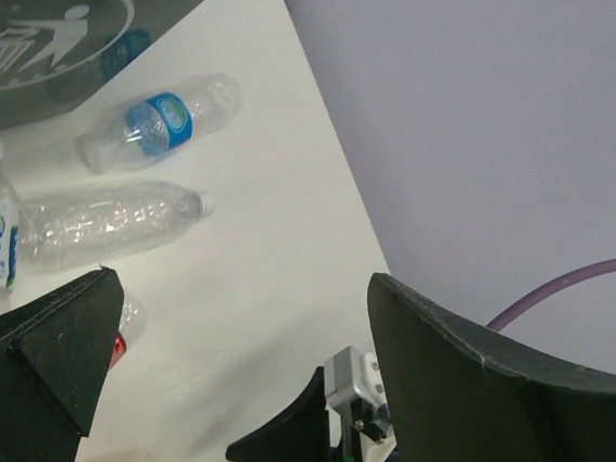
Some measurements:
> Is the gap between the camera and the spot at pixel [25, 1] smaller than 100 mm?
No
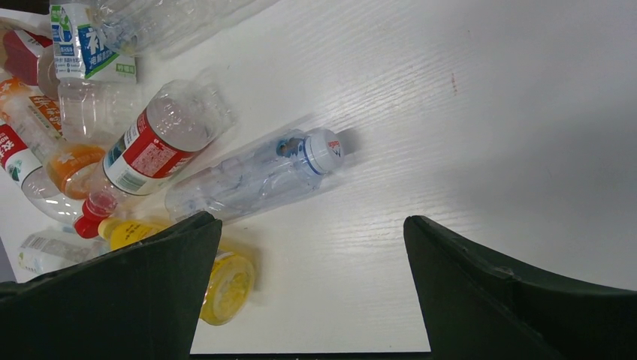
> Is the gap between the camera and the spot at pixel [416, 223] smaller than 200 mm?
Yes
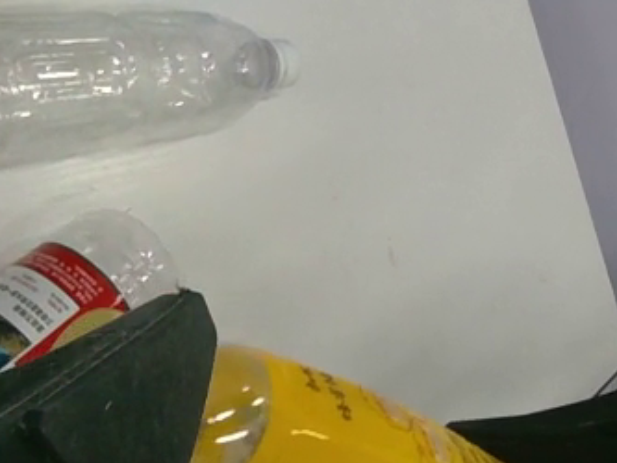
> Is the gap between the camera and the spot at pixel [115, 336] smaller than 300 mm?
Yes
